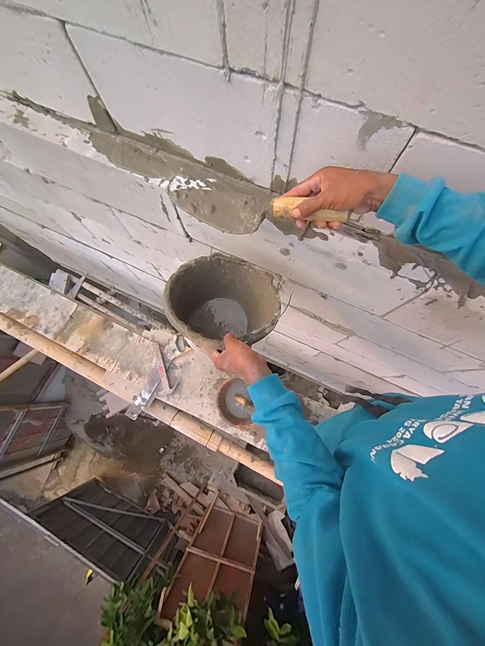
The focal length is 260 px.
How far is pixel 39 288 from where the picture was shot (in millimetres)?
1485

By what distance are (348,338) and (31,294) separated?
167.5cm

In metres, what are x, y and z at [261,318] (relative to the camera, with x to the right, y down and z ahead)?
(0.048, -0.010, 0.658)

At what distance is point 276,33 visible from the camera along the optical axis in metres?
0.323

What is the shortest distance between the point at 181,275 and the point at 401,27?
47.7cm

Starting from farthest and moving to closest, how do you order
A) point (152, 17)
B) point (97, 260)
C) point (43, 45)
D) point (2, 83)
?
point (97, 260), point (2, 83), point (43, 45), point (152, 17)

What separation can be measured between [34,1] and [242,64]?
0.364 meters

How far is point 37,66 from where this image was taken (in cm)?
53.0

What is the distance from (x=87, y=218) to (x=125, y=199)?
1.337 feet

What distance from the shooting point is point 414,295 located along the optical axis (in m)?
0.552

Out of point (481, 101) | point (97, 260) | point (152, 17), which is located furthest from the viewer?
point (97, 260)

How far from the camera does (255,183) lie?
578 mm

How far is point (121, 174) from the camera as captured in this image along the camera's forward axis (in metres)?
0.626

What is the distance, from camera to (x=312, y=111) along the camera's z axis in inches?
15.27

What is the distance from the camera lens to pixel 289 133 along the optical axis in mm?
434

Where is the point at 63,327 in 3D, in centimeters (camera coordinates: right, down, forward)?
(-97.5, 2.6, 141.7)

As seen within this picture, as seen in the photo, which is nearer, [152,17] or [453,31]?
[453,31]

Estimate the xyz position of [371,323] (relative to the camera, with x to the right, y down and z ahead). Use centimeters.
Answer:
(37.8, 0.1, 76.4)

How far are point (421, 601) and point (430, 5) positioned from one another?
0.489m

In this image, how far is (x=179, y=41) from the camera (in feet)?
1.243

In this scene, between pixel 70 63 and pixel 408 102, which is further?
pixel 70 63

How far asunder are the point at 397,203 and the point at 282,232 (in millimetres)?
249

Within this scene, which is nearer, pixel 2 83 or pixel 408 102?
pixel 408 102
